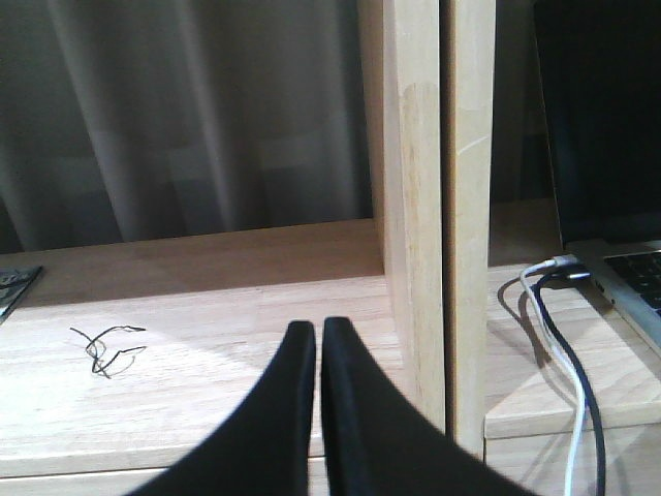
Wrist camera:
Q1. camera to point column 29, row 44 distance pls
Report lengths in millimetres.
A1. Relative to the camera, point column 29, row 44 sits at a depth of 580 millimetres.

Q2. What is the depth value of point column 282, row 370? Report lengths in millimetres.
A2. Point column 282, row 370 is at a depth of 92 millimetres.

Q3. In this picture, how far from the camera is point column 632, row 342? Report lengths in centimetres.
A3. The estimated depth of point column 632, row 342 from the camera is 35.4 centimetres.

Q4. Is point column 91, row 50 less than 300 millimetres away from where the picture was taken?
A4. No.

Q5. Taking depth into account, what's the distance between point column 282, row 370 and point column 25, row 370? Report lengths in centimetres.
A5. Point column 25, row 370 lies at a distance from point column 282, row 370 of about 38.9 centimetres.

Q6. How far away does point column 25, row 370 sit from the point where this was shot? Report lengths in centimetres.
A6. Point column 25, row 370 sits 40.1 centimetres from the camera.

